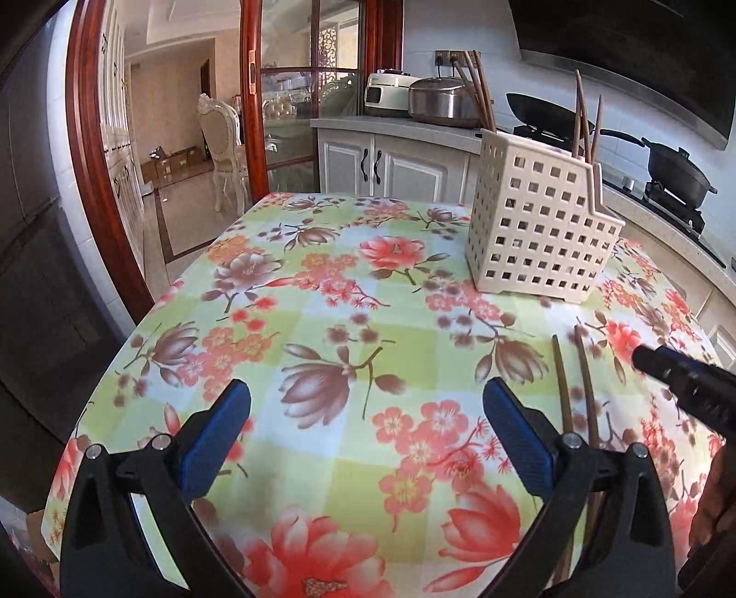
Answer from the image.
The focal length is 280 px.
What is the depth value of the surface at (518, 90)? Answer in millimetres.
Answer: 830
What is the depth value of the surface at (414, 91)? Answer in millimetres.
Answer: 833
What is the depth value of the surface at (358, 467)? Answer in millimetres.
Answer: 142
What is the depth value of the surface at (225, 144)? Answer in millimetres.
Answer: 1769
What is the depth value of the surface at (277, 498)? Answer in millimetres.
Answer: 125
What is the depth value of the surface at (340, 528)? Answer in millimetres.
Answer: 114
